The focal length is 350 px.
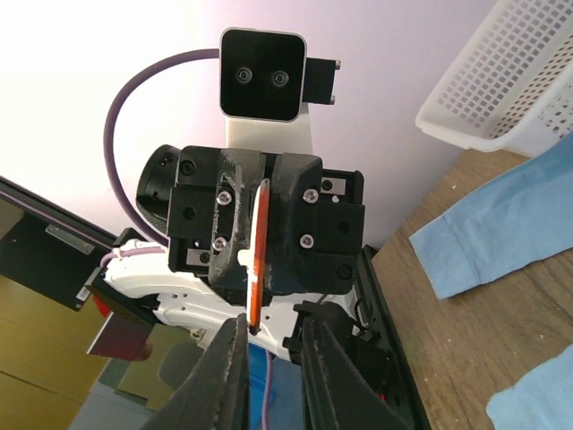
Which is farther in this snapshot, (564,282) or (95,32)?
(95,32)

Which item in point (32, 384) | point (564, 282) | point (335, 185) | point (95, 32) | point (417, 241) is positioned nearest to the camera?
point (335, 185)

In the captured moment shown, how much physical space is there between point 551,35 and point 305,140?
54.6 cm

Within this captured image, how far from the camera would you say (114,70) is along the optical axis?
611 millimetres

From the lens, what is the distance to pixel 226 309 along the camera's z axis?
0.455 m

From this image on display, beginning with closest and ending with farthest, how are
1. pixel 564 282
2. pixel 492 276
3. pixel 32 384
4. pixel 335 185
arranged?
pixel 335 185 → pixel 564 282 → pixel 492 276 → pixel 32 384

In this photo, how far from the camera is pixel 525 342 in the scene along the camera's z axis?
332 millimetres

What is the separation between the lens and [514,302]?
14.34 inches

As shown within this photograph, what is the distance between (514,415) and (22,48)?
0.852 meters

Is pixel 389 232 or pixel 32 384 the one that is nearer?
pixel 389 232

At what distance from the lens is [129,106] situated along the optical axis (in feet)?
2.093

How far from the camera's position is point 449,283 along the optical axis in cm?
44.0

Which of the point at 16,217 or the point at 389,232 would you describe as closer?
the point at 389,232

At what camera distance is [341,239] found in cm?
18.4

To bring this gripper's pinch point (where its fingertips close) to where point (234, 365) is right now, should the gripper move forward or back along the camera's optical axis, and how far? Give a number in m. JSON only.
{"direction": "back", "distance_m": 0.028}

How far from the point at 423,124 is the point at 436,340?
12.34 inches

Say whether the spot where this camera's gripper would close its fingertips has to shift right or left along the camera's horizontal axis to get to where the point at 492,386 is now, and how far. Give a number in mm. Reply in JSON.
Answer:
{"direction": "right", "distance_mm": 202}

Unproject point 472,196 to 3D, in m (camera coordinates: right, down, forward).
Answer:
(0.233, -0.023, 0.431)

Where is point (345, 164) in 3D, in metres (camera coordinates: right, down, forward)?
(0.118, -0.099, 0.686)

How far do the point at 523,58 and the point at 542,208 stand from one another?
28.1 cm

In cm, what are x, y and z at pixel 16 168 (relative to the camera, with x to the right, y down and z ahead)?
(-54.9, -9.4, 70.7)

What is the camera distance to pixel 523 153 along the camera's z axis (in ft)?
1.253

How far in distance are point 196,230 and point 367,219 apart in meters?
0.587

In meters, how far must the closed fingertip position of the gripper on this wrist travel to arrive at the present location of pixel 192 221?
0.107

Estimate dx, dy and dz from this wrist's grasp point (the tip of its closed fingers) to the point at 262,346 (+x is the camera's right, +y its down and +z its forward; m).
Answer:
(-0.030, 0.138, 0.362)

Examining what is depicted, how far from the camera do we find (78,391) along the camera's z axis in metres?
2.983

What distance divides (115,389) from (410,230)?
356.0 cm
